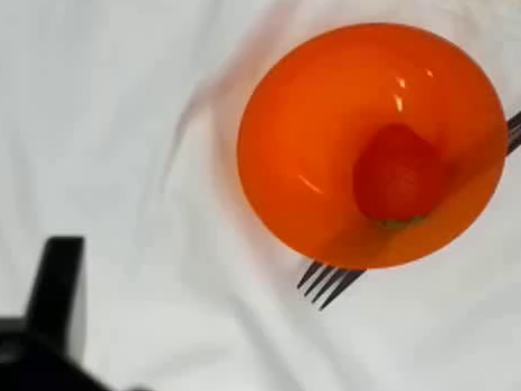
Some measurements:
Q: Which direction, right or left, would a camera pan that heads toward the red strawberry at pixel <399, 171>?
A: right
Q: Moving sideways, through which edge could the red strawberry at pixel <399, 171> leave the frame after the shorter trip: left or right?
A: right
Q: If a slot were just wide enough for the orange bowl at pixel <369, 76> to pass through, could the red strawberry at pixel <399, 171> pass through it too?
A: yes
Q: Suppose a gap were cut just big enough for the red strawberry at pixel <399, 171> to drop through. Could the orange bowl at pixel <369, 76> be dropped through it?
A: no
